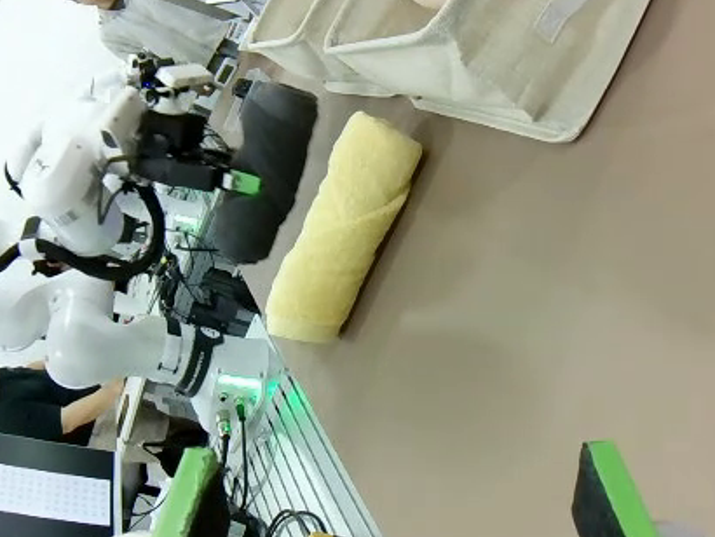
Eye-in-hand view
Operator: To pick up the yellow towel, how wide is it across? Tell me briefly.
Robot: Just about 2.8 in.
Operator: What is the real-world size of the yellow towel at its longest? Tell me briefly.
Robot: It's about 8.4 in long.
